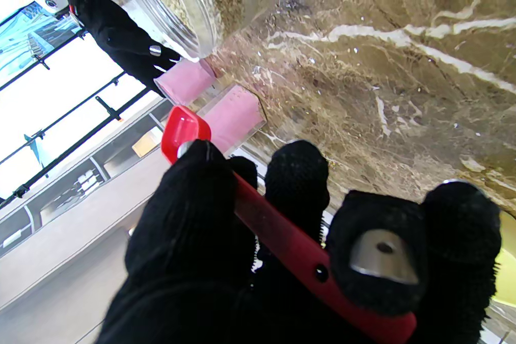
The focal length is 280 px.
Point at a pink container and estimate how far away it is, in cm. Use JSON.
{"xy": [188, 78], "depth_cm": 42.2}
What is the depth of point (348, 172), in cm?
34.3
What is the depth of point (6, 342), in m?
0.630
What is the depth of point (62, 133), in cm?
188.4
